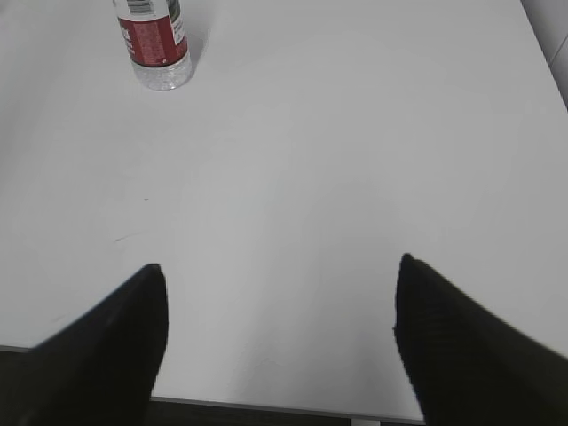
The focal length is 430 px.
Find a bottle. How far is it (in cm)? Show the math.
Pixel: (151, 22)
Endpoints: (127, 48), (186, 35)
Size in pixels = sqrt((186 - 127)^2 + (48 - 35)^2) = 60 px
True size ≈ 6.1 cm
Distance from the camera = focal length * true size / size in pixels = 430 * 6.1 / 60 = 43.7 cm
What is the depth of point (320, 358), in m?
0.323
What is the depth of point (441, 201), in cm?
41.1
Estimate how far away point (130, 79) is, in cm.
49.9
